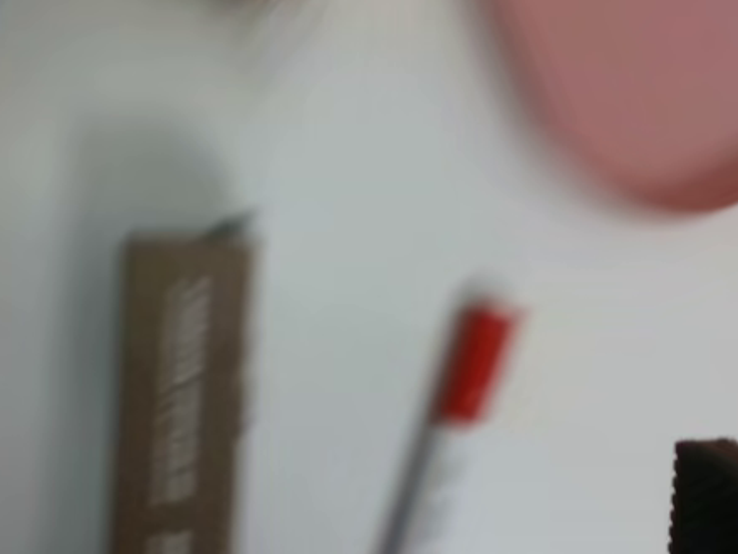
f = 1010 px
The distance from the camera to the point at (297, 232) comes out to 291 mm.
From the point at (713, 314) to the point at (577, 4) it is 106 mm.
The picture puts the point at (502, 444) at a depth of 309 mm.
